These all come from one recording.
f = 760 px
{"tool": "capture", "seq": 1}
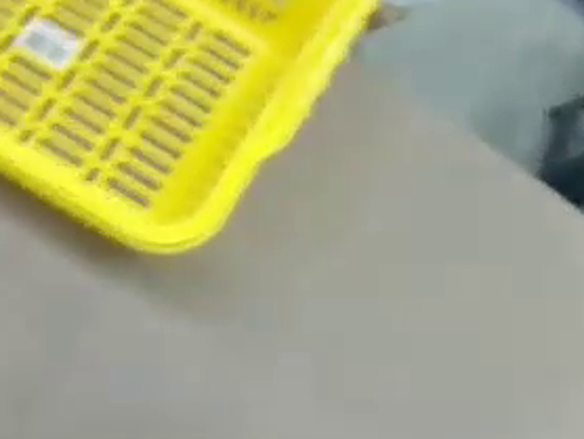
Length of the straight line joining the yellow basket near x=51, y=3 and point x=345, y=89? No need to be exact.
23 centimetres

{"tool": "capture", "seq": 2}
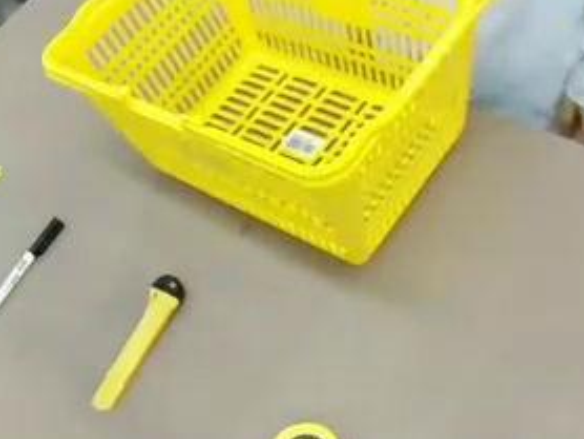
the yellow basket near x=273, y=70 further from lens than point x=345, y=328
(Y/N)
Y

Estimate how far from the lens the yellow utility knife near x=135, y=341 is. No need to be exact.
70 centimetres

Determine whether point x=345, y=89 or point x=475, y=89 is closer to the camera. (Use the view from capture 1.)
point x=345, y=89

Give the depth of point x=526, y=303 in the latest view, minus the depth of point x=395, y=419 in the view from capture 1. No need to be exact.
12 centimetres

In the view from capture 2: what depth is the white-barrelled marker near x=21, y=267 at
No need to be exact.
79 centimetres

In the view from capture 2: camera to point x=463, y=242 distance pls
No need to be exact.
68 centimetres

